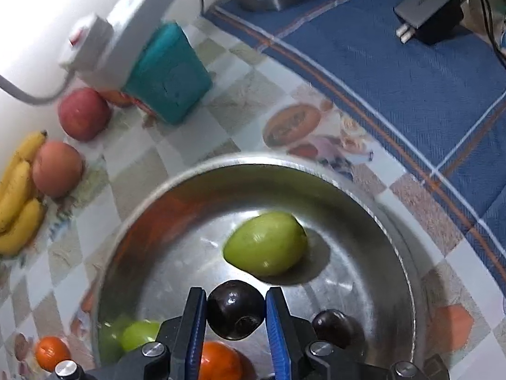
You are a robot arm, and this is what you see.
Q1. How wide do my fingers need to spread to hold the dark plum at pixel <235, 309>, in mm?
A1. About 26 millimeters

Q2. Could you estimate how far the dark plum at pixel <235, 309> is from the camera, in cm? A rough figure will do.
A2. About 12 centimeters

